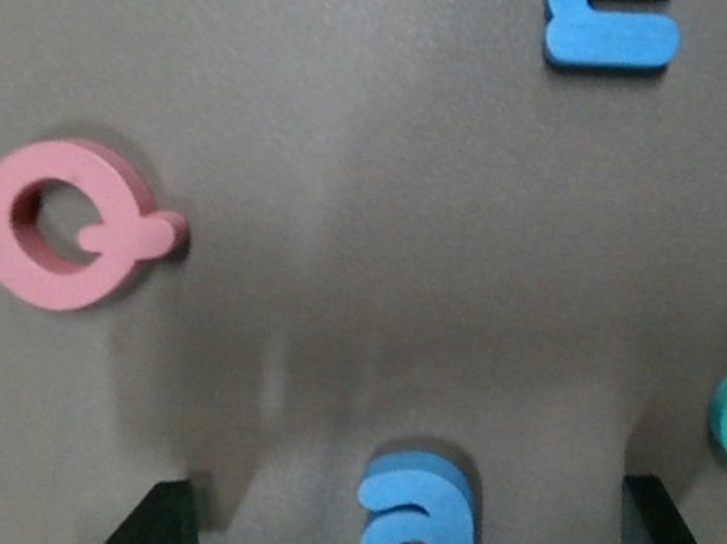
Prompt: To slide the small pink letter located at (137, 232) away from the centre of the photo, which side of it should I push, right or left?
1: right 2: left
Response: 1

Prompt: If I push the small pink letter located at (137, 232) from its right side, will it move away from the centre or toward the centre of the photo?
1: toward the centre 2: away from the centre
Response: 2

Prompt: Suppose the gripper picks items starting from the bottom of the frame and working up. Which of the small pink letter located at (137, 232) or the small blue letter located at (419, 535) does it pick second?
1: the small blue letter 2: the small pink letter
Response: 2

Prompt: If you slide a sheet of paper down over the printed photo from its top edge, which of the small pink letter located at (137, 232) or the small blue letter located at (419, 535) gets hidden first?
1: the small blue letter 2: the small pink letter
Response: 2

